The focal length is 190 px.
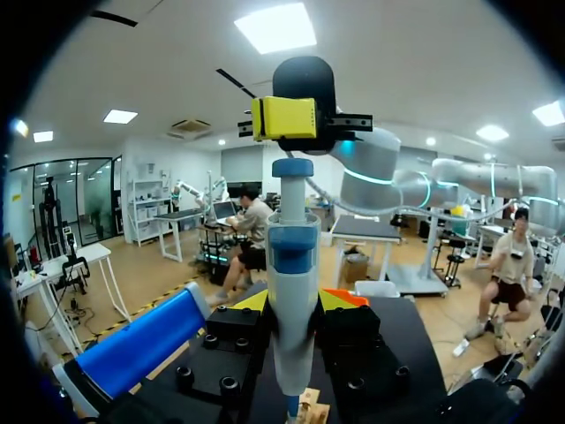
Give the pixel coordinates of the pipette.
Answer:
[291,256]

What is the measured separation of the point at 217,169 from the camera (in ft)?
19.562

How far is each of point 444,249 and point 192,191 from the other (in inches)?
200.91

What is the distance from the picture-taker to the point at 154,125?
9.212ft

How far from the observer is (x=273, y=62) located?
1.535 m

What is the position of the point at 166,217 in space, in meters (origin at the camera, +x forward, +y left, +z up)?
(2.605, 2.054, 0.050)

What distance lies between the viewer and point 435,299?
160.5 cm

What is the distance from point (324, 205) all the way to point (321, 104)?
3.882 meters

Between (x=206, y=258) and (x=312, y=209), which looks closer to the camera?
(x=206, y=258)

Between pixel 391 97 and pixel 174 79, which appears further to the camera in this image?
pixel 391 97

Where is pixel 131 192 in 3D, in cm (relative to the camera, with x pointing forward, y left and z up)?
(321.0, 379.7, 68.1)

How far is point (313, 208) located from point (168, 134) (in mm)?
3966

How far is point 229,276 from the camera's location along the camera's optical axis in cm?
175.2

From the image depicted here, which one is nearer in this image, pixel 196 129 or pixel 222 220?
pixel 222 220

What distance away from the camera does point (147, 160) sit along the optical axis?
11.445 ft

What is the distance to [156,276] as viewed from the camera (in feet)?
6.941

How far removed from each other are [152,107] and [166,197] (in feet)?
8.685

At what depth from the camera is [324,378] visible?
1.060 ft
